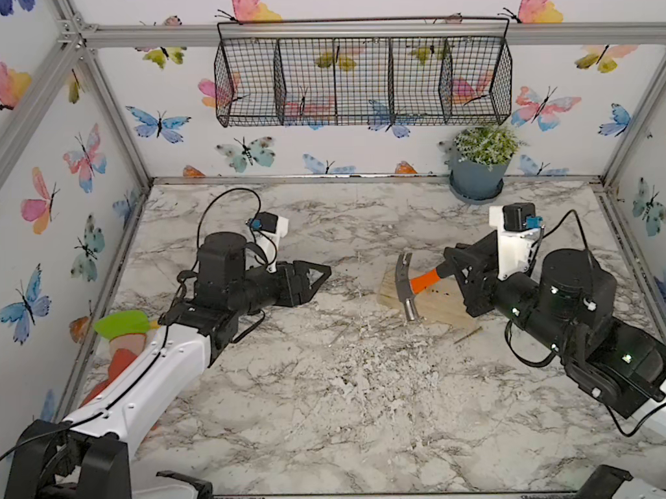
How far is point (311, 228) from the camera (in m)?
1.143
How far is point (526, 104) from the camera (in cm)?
111.4
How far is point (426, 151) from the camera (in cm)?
122.4
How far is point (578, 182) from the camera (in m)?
1.226
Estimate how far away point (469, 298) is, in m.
0.627
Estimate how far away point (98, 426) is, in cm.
45.1
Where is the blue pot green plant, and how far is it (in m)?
(478, 157), 1.099 m
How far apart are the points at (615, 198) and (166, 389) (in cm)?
117.3
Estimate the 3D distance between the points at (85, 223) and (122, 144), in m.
0.217
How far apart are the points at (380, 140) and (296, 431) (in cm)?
68.8
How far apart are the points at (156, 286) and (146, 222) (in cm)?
18.9
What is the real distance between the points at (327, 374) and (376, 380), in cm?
9.2
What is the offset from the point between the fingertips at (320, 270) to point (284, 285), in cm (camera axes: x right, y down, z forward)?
-4.7, 1.4, -9.4
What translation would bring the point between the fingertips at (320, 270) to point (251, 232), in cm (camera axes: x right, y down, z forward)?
-9.7, -6.5, -9.3
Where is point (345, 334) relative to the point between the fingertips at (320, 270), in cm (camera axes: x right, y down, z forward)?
4.2, 14.0, 14.1
